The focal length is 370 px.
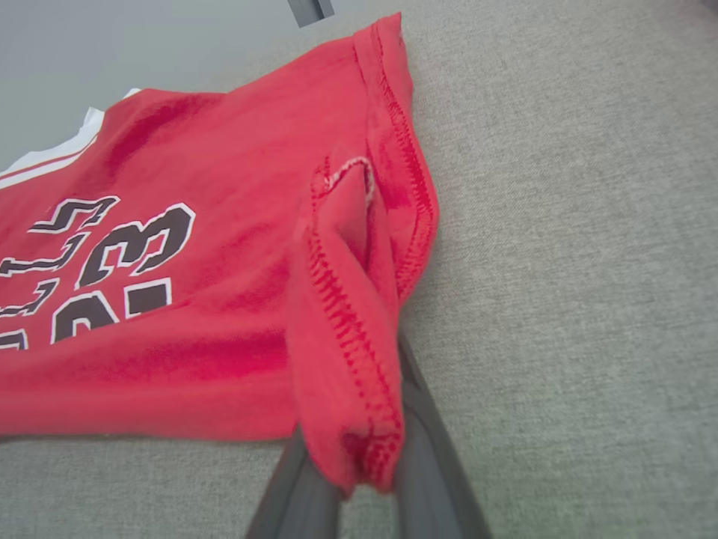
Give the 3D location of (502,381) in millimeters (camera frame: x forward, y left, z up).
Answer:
(108, -43, -34)

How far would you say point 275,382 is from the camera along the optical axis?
122 millimetres

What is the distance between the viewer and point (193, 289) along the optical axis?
159mm

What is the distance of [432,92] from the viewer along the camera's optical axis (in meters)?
0.192

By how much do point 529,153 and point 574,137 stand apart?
0.061ft

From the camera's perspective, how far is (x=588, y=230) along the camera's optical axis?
0.407ft

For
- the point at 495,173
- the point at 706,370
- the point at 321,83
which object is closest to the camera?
the point at 706,370

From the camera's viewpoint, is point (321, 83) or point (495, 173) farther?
point (321, 83)

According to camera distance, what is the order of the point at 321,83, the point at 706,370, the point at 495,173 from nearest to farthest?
the point at 706,370
the point at 495,173
the point at 321,83

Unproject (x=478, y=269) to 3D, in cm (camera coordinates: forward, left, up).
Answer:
(12.9, -4.1, 0.0)

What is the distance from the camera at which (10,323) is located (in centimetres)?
19.8

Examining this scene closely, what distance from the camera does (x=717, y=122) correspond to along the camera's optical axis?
0.434 ft

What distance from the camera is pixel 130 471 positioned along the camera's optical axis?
5.24 inches

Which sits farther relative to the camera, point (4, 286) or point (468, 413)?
point (4, 286)

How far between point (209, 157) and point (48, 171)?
0.617 ft

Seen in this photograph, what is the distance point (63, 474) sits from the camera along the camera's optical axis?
142mm

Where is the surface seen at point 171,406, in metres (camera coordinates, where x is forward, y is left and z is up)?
(0.131, 0.069, -0.050)

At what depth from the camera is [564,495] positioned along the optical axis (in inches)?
3.52

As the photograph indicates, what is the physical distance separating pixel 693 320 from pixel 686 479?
0.143ft

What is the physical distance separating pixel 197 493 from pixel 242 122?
195mm

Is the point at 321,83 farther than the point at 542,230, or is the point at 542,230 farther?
the point at 321,83

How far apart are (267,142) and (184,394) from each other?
0.437 feet
